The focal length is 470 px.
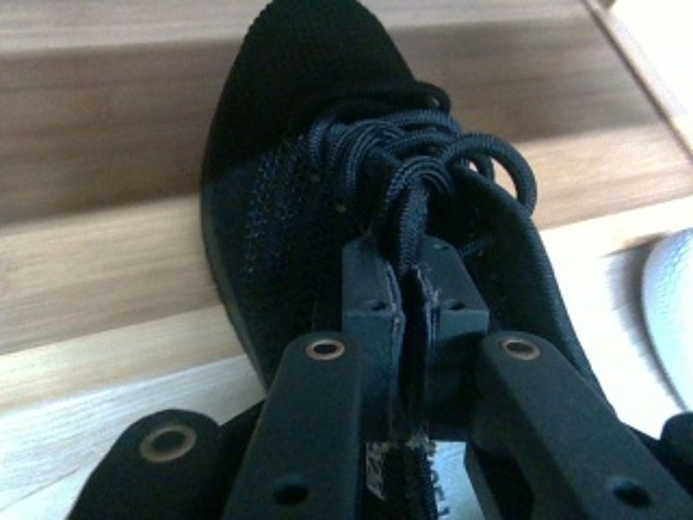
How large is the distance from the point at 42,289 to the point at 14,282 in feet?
0.035

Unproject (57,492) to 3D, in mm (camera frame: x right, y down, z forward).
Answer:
(-100, 81, 162)

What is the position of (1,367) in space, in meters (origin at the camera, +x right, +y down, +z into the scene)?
(-0.122, 0.038, 0.165)

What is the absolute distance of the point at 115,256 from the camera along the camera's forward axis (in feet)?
0.640

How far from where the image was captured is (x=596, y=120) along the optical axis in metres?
0.291

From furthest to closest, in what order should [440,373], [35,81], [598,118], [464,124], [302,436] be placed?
[598,118], [464,124], [35,81], [440,373], [302,436]

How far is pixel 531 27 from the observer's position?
317 millimetres

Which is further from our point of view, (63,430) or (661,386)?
(661,386)

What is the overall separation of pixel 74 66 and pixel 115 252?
106mm

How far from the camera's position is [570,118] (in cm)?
28.7

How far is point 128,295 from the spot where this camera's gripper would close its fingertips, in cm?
12.4

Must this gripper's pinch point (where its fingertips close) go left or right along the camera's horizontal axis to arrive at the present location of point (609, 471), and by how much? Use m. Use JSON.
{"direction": "right", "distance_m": 0.018}

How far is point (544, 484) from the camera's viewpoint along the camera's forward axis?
5.3 cm

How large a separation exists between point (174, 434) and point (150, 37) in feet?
0.812

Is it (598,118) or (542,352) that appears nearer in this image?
(542,352)

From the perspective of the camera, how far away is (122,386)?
0.589ft

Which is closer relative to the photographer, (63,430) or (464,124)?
(63,430)

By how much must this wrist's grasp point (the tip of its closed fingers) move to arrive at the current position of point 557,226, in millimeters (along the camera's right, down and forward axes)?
(100, -25, 132)

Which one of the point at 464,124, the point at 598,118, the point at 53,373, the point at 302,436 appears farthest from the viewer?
the point at 598,118

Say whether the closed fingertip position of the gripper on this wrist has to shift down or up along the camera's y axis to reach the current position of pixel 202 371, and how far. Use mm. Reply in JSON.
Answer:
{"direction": "down", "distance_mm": 37}

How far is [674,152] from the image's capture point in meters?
0.291

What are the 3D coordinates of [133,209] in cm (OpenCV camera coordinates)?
(-9.3, -2.2, 20.6)

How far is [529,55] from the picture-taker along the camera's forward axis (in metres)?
0.305

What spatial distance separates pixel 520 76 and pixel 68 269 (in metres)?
0.273

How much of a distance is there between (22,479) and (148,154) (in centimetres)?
13.8

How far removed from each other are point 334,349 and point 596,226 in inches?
8.76

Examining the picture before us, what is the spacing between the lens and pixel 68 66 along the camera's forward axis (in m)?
0.230
